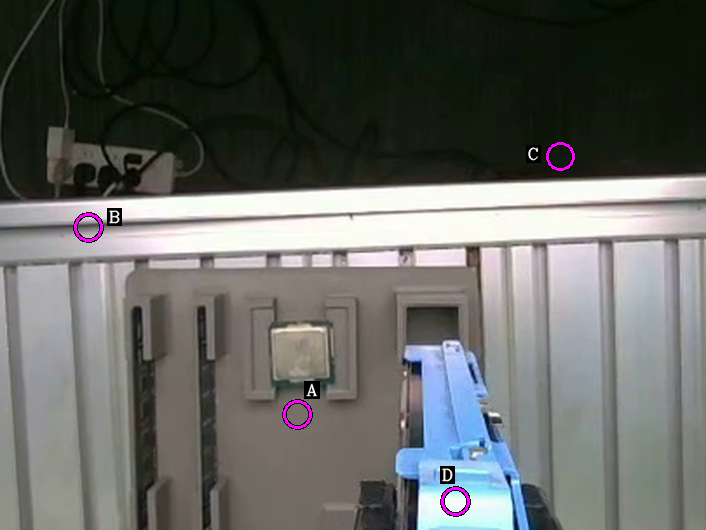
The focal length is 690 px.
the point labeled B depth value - 42 cm
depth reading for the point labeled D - 12 cm
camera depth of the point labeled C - 122 cm
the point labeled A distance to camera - 41 cm
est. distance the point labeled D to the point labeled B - 35 cm
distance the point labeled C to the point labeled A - 95 cm
